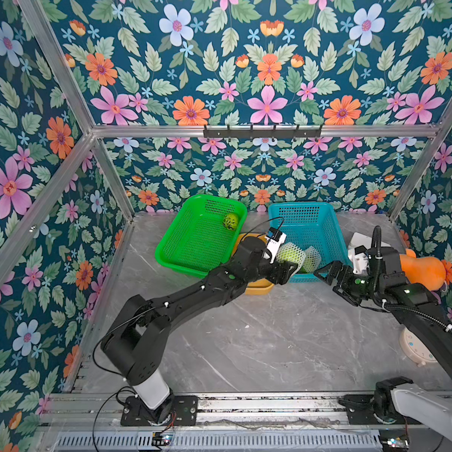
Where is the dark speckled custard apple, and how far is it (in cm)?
(230, 222), 111.1 cm
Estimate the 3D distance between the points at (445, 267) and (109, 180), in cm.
128.2
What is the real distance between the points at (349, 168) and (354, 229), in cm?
26.0
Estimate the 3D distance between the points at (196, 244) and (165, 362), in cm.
45.1
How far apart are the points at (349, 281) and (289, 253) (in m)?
0.18
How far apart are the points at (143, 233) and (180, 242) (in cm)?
19.3
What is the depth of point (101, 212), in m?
1.06
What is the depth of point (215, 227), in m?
1.17
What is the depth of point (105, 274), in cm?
108.3
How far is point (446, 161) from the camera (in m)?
0.95
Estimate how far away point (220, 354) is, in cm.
85.4
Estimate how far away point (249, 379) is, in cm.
81.1
